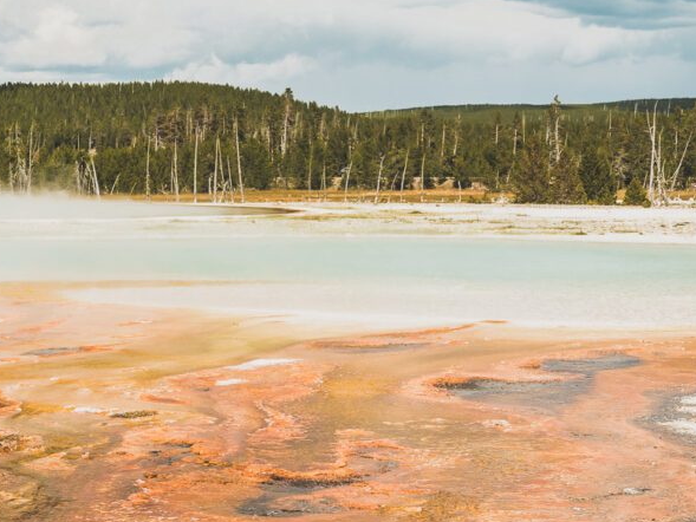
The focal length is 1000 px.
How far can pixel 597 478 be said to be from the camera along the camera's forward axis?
390 inches

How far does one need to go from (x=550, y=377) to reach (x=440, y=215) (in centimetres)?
6303

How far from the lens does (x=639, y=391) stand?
14.0 metres

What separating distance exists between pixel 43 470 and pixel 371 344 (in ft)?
29.0

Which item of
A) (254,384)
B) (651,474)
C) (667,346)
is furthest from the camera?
(667,346)

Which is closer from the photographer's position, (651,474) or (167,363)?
(651,474)

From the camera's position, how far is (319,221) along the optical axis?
233ft

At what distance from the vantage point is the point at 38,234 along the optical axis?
5649cm

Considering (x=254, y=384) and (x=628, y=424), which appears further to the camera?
(x=254, y=384)

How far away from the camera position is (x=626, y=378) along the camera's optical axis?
49.0ft

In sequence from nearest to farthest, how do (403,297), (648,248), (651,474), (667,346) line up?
(651,474) < (667,346) < (403,297) < (648,248)

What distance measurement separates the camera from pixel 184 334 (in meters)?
19.6

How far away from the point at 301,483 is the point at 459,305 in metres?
15.1

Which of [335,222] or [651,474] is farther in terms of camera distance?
[335,222]

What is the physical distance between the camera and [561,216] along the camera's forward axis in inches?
2846

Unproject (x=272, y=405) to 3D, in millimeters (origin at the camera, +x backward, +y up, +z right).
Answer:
(-13272, -1907, -995)

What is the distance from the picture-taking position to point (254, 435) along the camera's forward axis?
38.3 feet

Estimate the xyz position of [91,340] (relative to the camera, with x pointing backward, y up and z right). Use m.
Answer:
(-18.85, -1.49, -4.79)

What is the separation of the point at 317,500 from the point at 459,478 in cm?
154

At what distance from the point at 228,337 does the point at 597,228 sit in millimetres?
45020

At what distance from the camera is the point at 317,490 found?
378 inches

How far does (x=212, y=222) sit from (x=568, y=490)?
60662 mm

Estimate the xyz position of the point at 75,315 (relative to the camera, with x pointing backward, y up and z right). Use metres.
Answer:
(-22.47, -1.22, -6.08)
